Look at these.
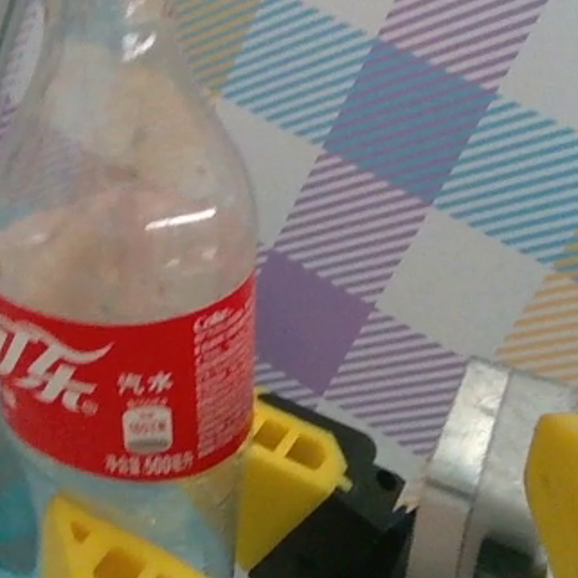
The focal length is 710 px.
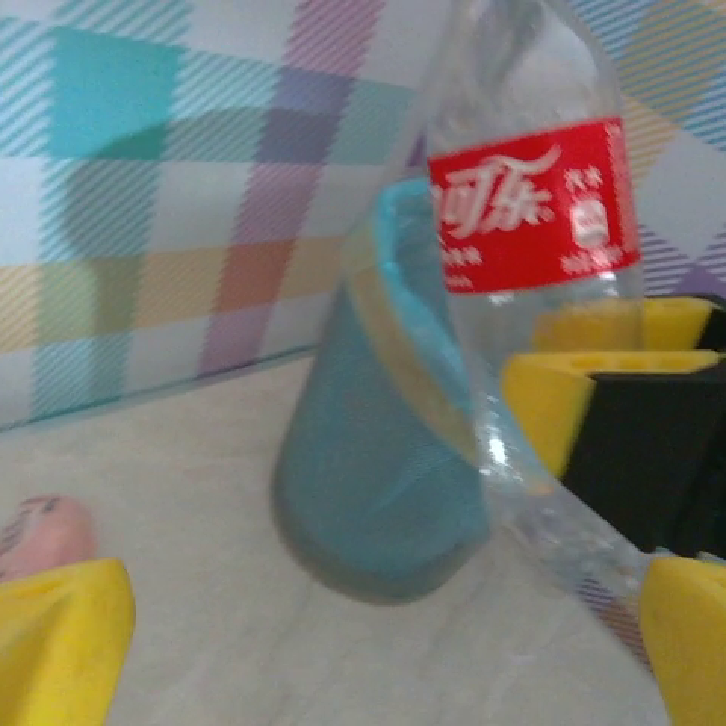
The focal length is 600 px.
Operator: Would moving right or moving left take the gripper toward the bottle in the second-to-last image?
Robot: left
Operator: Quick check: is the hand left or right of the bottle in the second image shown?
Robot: left
